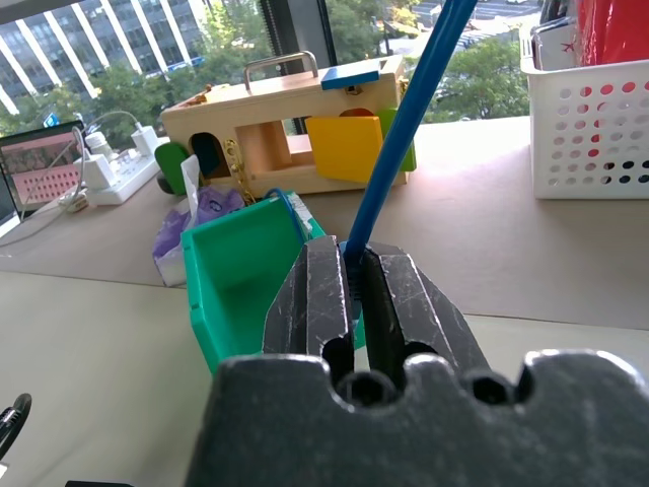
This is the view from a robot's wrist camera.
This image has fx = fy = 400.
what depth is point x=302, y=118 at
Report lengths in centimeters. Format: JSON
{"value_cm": 46.6}
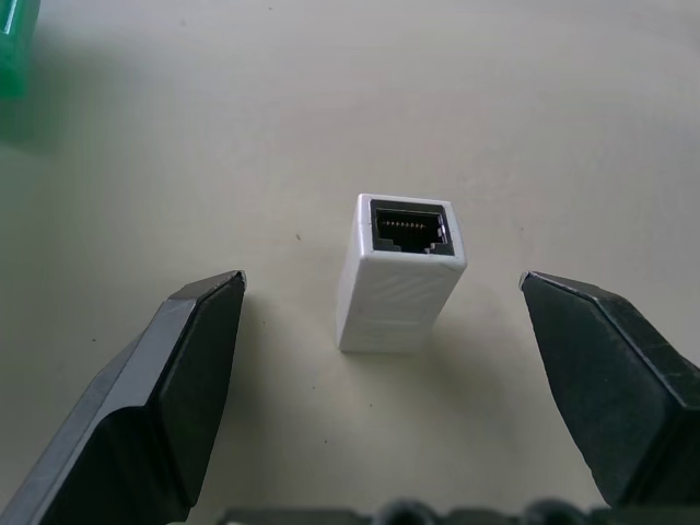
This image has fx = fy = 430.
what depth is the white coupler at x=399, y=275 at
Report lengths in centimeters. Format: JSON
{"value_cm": 8.5}
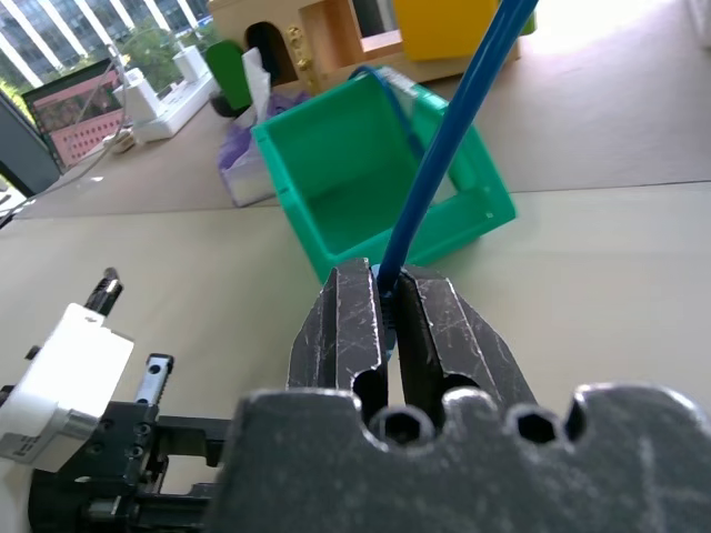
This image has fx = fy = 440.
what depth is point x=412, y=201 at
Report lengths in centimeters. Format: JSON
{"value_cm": 8.0}
